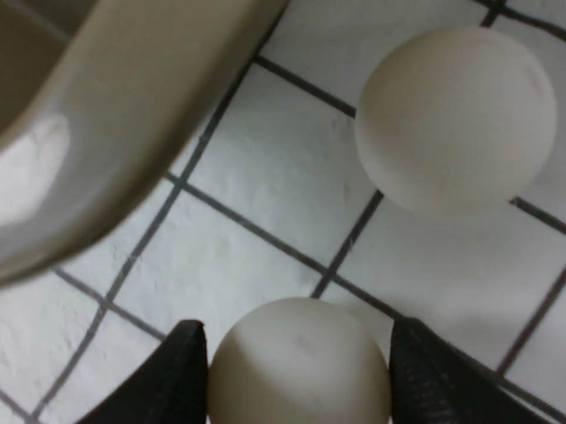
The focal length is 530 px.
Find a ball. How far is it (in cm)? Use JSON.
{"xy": [298, 373], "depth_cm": 9.7}
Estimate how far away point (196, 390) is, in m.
0.10
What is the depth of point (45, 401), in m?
0.15
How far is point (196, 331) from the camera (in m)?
0.11
